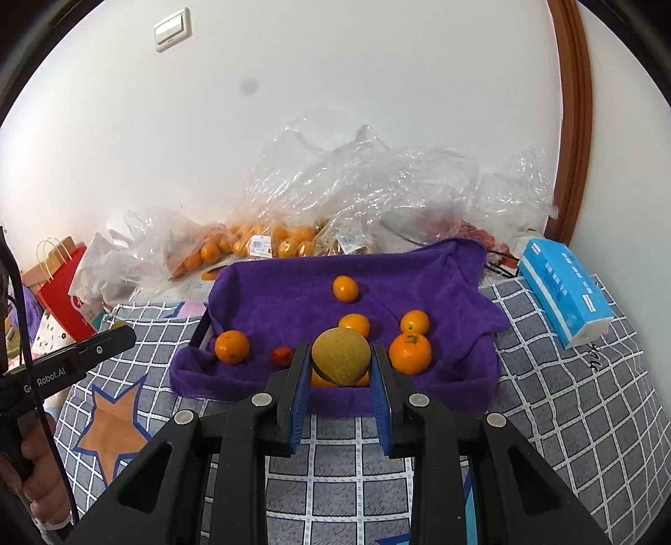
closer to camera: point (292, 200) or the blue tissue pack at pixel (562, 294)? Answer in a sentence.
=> The nearer one is the blue tissue pack at pixel (562, 294).
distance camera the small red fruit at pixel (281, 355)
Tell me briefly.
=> About 10.2 inches.
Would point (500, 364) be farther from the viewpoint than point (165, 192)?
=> no
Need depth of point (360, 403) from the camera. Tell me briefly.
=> About 8.3 inches from the camera.
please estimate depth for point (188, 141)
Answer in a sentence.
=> I'd say 15.4 inches.
